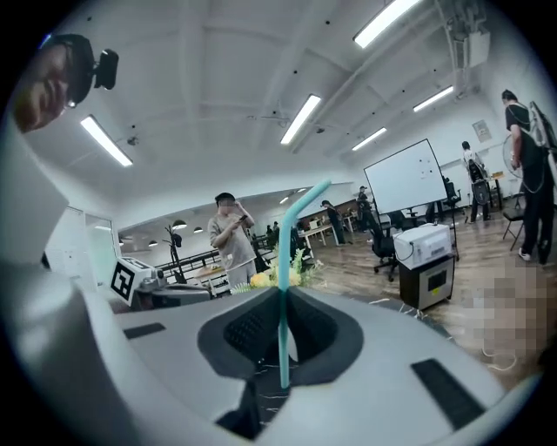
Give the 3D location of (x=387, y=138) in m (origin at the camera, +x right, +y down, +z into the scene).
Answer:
(3.623, -2.859, 3.337)

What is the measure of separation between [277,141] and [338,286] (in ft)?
12.921

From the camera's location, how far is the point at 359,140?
13.239ft

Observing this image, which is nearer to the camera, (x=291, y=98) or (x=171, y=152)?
(x=291, y=98)

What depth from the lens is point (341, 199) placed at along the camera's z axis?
18.112 feet

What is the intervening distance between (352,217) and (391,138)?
3631 mm

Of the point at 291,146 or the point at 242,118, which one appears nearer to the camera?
the point at 242,118

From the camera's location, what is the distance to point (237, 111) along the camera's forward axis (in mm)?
2293

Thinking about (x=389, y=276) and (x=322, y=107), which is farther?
(x=322, y=107)

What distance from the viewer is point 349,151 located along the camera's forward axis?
4679mm

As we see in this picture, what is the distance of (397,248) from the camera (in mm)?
924

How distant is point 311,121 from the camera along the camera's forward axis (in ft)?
9.392

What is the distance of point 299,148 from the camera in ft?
12.738

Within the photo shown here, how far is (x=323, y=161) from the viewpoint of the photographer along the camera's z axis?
4543mm

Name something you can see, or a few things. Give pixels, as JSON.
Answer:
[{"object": "straw", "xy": [284, 336]}]

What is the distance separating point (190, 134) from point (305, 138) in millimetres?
3057

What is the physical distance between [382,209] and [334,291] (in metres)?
1.627

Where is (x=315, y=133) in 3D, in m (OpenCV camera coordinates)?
(0.986, -2.605, 3.431)
